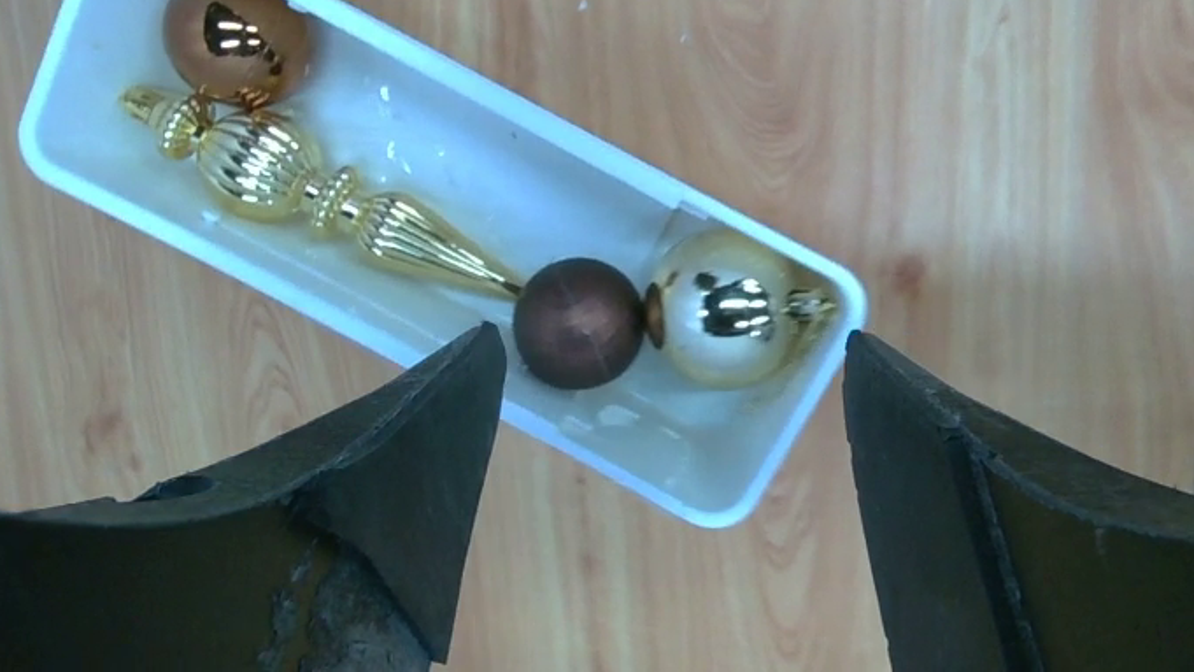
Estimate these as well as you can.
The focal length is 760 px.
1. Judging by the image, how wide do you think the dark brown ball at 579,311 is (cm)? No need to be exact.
Looks like 4 centimetres.
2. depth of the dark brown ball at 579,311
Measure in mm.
Depth: 259 millimetres.
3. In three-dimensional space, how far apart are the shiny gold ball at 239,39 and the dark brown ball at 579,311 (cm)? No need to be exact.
Around 15 centimetres, point to point.
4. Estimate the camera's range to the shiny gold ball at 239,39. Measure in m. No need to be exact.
Estimated at 0.26 metres.
